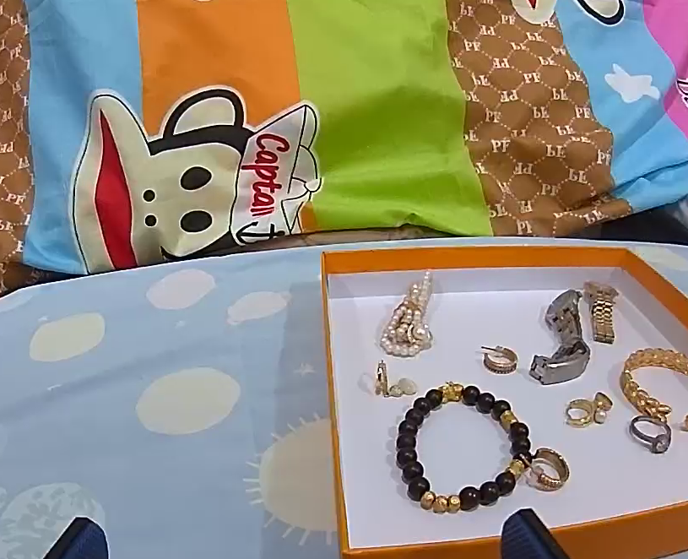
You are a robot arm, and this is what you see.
From the camera's viewpoint, the closer of the gold cuff at 672,391 and the striped cartoon-monkey quilt at 214,32 is the gold cuff.
The segment joining the striped cartoon-monkey quilt at 214,32 and the gold cuff at 672,391 has a length of 16.8 inches.
From where the picture was taken, the cushion at 130,412 is about 8.8 inches away.
